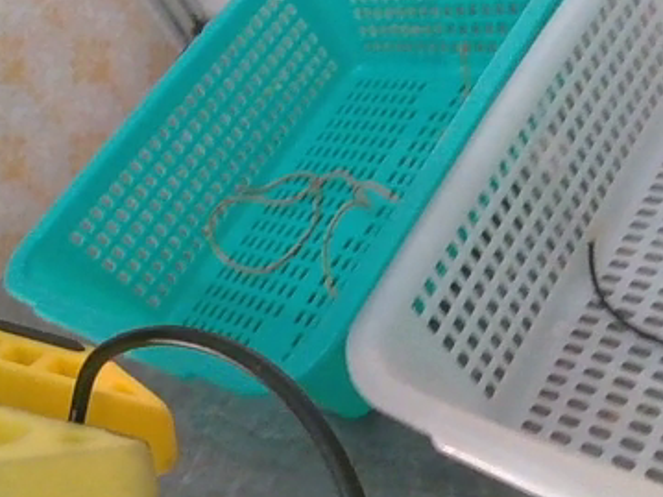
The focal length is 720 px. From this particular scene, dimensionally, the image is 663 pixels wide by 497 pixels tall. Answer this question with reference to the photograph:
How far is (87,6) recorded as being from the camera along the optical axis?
0.770 metres

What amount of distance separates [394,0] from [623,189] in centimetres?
24.1

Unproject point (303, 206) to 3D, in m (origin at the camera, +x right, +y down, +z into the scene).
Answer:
(-0.019, -0.030, 0.528)

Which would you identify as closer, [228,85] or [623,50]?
[623,50]

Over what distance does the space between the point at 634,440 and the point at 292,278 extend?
0.244 meters

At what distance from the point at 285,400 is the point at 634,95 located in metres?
0.379

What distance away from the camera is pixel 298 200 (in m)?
0.534

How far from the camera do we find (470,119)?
34.6 cm

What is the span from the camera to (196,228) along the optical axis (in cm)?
53.0

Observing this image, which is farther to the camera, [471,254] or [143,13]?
[143,13]

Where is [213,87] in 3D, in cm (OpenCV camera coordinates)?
(-8.4, -11.4, 53.4)

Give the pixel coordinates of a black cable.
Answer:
[220,344]

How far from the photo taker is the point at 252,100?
1.821ft

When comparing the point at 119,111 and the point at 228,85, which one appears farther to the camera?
the point at 119,111

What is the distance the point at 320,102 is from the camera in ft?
1.948

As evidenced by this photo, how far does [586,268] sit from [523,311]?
52 millimetres

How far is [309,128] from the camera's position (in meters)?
0.585

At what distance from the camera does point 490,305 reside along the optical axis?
0.349 metres
